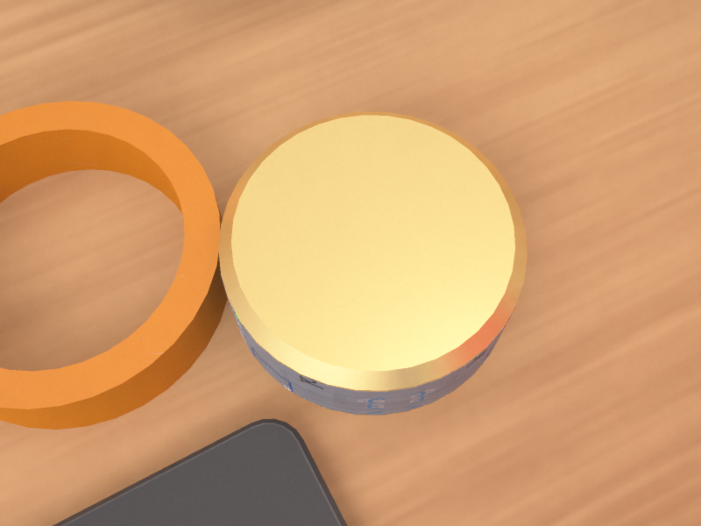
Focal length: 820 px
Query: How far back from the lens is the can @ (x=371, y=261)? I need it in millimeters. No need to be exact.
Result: Maybe 220 millimetres.
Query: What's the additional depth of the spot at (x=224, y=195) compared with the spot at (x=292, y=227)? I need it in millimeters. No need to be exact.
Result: 44 millimetres behind.
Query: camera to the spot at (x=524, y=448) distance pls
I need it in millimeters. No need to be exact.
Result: Close to 235 millimetres.
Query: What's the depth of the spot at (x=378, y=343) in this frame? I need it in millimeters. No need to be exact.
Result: It's roughly 211 millimetres from the lens.
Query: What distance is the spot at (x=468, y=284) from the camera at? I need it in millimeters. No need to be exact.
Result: 217 millimetres, roughly.
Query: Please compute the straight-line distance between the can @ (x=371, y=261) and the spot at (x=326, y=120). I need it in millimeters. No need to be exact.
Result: Around 47 millimetres, point to point.
